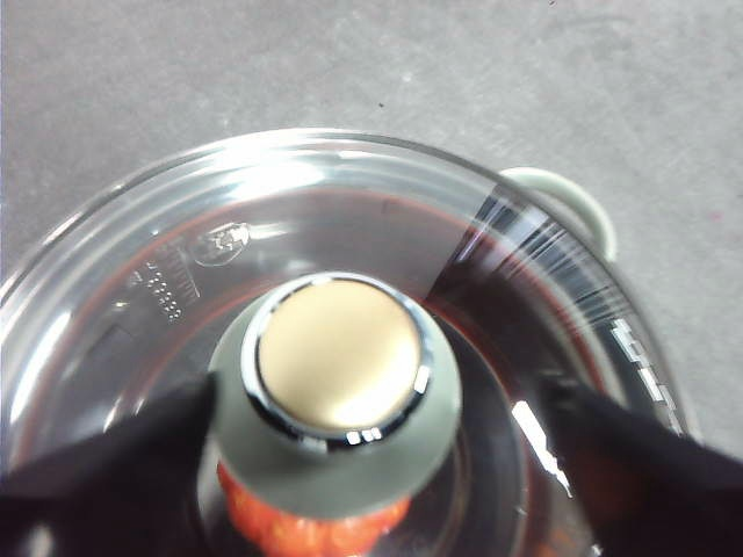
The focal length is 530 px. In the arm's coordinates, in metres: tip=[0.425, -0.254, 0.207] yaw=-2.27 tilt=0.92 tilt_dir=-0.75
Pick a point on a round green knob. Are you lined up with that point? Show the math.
Round green knob: at (336, 393)
Where the gripper would land if it went straight down: (379, 385)
Offset right in the picture ≈ -0.011 m
Offset up in the picture ≈ -0.003 m
Picture right, in the arm's axes = (cos(yaw), sin(yaw)) = (cos(-2.27), sin(-2.27)) = (-0.644, -0.765)
Picture up, in the arm's axes = (-sin(yaw), cos(yaw)) = (0.765, -0.644)
Move = offset right × picture right + offset up × picture up = -0.011 × (-0.644, -0.765) + (-0.003) × (0.765, -0.644) = (0.005, 0.010) m
New position = tip + move = (0.425, -0.254) + (0.005, 0.010) = (0.430, -0.244) m
Length of the move = √(0.005² + 0.010²) = 0.011 m
Lined up (within 0.02 m)? 0.011 < 0.02, so yes
